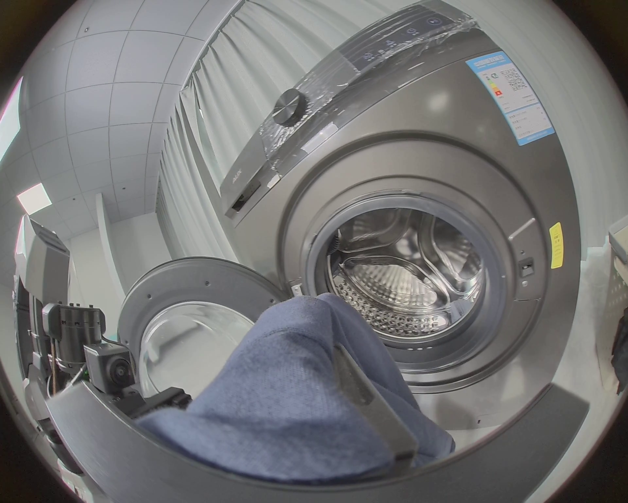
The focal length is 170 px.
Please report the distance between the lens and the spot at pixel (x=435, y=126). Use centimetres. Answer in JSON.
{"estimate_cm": 13.3}
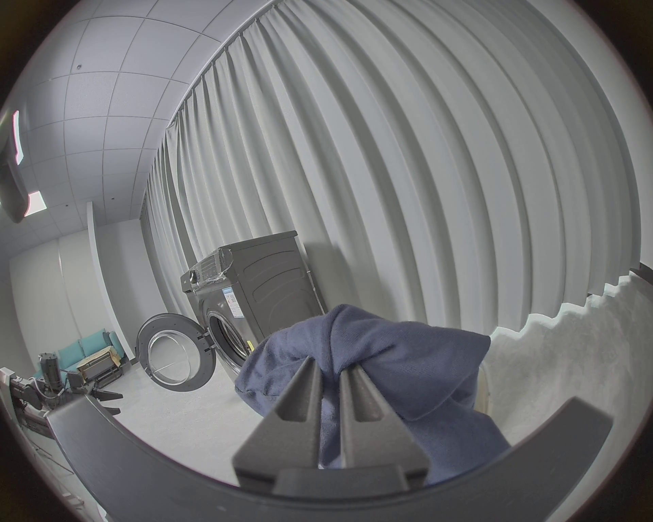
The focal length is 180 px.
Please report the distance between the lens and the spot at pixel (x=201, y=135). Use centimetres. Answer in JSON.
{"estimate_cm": 122.3}
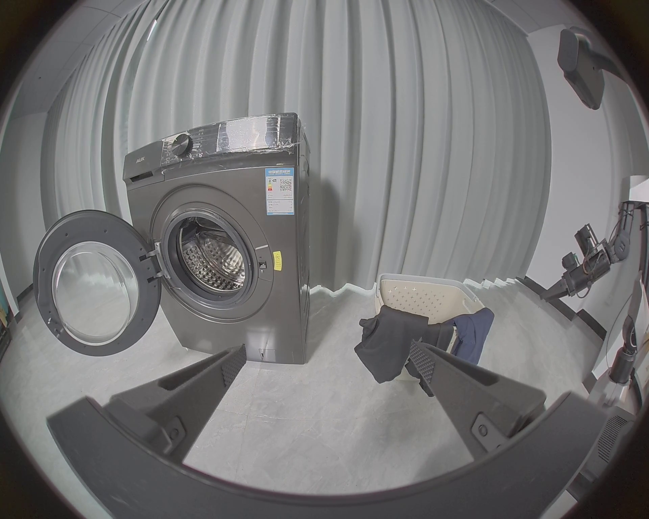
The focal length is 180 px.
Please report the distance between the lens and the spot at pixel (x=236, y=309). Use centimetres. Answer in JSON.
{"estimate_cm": 52.8}
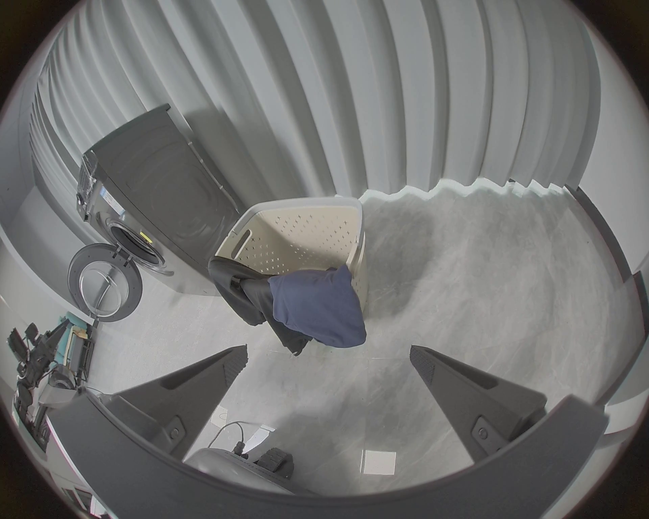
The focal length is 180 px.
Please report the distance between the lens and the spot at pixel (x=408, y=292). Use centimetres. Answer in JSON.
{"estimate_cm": 58.0}
